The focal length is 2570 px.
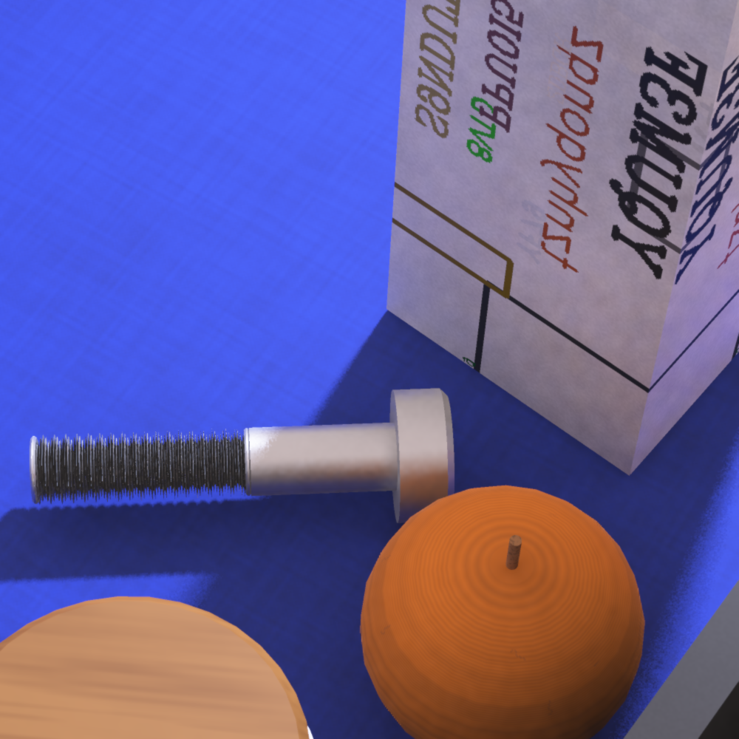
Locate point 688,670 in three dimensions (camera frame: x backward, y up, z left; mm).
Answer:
(-443, -52, -55)

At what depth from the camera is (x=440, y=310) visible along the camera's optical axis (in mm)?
608

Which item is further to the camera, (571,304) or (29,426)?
(29,426)

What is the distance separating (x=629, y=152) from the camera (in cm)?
51.4

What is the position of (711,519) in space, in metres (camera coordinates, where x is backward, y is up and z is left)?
(-0.597, -0.035, -0.079)

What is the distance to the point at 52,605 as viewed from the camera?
22.83 inches

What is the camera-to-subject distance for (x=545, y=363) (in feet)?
1.944

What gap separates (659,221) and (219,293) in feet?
0.466

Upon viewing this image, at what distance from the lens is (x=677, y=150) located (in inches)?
19.78

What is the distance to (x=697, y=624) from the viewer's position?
582 mm

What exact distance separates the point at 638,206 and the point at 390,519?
11.0cm

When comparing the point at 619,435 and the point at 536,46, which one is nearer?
the point at 536,46

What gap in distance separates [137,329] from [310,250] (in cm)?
4.8

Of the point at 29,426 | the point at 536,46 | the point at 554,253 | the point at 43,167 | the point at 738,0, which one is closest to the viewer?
the point at 738,0

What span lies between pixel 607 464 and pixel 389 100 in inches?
4.68

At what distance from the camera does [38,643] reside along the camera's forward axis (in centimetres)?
46.6

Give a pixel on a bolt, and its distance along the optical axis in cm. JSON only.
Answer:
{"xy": [269, 460], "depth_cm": 57.6}

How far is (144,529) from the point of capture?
23.27 inches
